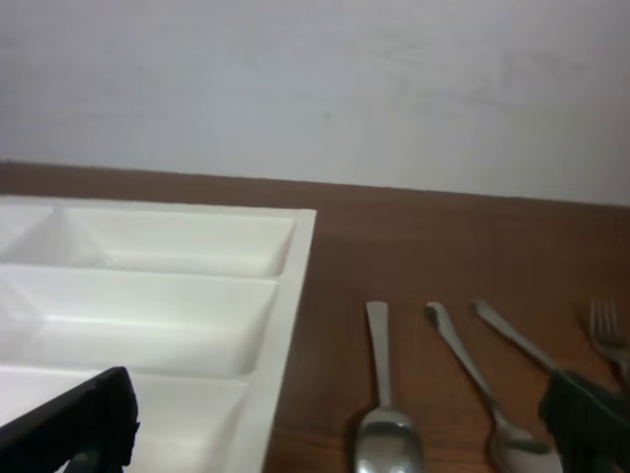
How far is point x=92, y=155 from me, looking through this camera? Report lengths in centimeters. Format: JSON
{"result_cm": 67.1}
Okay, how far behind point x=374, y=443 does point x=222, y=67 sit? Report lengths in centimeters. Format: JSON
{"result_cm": 31.5}
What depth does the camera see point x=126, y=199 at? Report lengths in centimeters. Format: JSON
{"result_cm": 57.4}
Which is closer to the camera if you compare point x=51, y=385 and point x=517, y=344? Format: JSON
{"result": "point x=51, y=385"}
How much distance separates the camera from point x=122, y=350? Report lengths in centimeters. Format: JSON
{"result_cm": 34.0}
